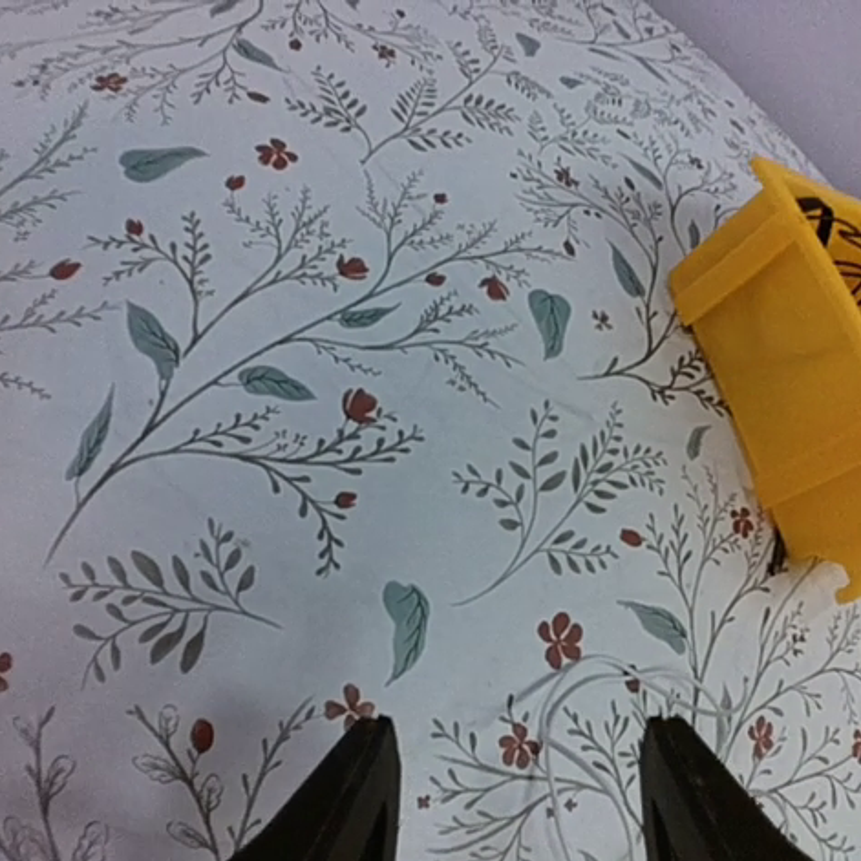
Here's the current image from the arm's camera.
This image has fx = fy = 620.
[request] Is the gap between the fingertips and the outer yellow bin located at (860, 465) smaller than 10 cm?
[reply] No.
